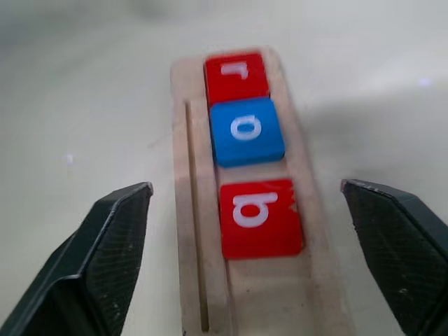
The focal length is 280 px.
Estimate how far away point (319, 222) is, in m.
0.11
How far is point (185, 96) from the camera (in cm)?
14.7
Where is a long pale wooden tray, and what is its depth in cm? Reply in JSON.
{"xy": [278, 297], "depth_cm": 10.2}
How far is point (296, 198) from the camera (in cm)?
11.7
